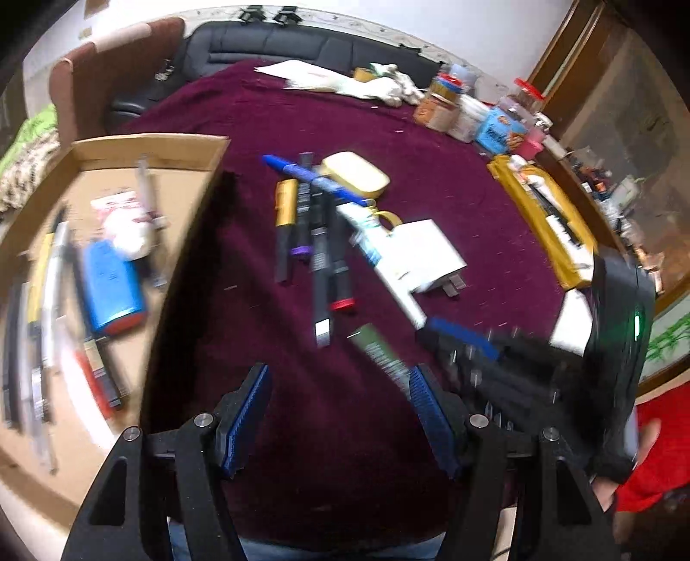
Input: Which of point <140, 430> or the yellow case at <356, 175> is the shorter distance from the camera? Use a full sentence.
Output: Weighing point <140, 430> against the yellow case at <356, 175> for camera distance, the nearer is point <140, 430>.
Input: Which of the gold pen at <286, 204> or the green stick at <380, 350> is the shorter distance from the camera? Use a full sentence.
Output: Weighing the gold pen at <286, 204> against the green stick at <380, 350> for camera distance, the nearer is the green stick.
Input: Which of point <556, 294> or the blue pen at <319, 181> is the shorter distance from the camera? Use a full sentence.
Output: Weighing point <556, 294> against the blue pen at <319, 181> for camera distance, the nearer is the blue pen at <319, 181>.
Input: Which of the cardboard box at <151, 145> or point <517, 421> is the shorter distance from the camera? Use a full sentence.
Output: Weighing the cardboard box at <151, 145> against point <517, 421> for camera distance, the nearer is point <517, 421>.
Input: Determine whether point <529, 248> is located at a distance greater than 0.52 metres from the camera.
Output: no
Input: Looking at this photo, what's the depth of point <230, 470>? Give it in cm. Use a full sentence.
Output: Looking through the camera, point <230, 470> is about 6.0 centimetres away.
